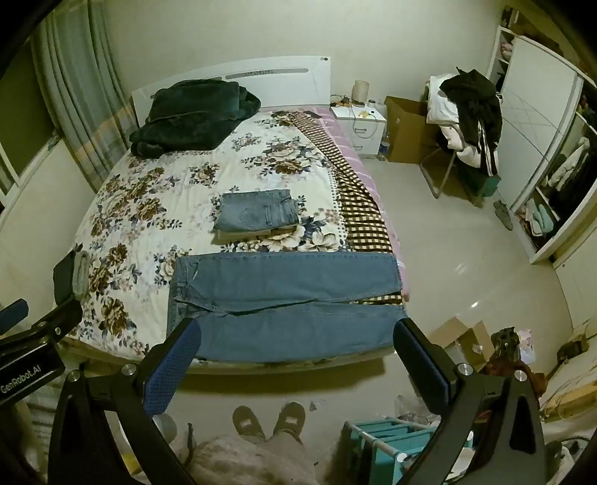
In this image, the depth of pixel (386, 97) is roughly 1.675 m.
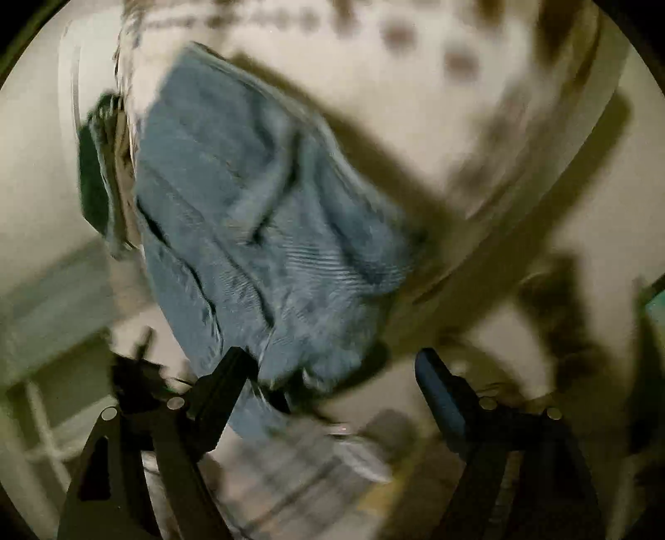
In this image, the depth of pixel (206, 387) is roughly 0.079 m.
